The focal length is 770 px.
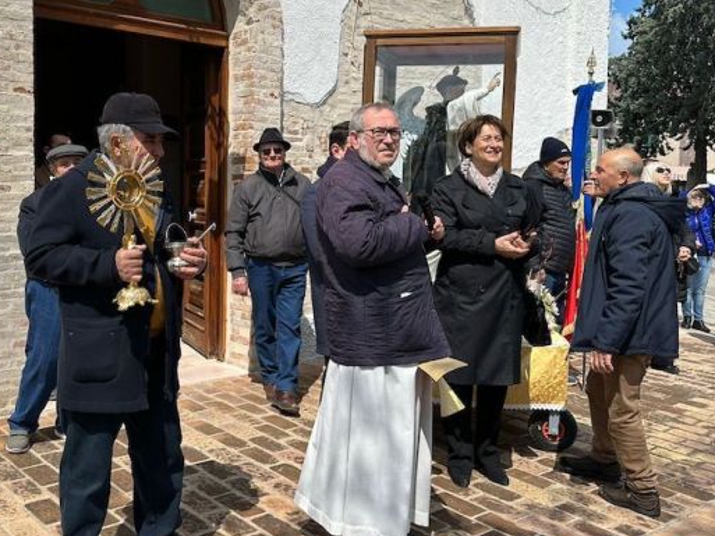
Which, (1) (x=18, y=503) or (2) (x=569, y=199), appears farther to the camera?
(2) (x=569, y=199)

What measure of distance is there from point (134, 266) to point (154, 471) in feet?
3.19

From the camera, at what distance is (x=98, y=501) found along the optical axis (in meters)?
2.92

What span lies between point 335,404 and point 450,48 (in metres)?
4.10

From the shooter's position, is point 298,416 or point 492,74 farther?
point 492,74

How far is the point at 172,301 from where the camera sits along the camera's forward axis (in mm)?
3103

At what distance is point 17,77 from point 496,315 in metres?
3.41

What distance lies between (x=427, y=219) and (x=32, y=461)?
8.63 feet

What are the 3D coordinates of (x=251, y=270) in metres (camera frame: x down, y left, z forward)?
(0.02, 0.81, 5.82)

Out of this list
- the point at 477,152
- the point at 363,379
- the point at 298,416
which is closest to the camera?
the point at 363,379

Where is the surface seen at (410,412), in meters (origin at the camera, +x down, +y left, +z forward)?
(0.60, -0.22, 3.29)

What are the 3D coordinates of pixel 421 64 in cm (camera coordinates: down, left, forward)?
(-180, -56, 674)

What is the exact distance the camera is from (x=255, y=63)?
20.5ft

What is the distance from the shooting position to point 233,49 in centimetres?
644

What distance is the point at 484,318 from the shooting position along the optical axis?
4.32m

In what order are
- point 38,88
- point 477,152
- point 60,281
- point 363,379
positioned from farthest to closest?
point 38,88 → point 477,152 → point 363,379 → point 60,281

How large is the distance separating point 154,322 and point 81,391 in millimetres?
374

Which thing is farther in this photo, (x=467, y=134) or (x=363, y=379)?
(x=467, y=134)

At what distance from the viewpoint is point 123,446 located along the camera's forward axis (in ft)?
15.5

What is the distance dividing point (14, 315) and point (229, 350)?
2.09 metres

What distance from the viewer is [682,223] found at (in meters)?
4.23

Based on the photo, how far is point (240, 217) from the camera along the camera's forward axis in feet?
18.6

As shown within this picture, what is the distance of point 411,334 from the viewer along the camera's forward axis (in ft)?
10.8
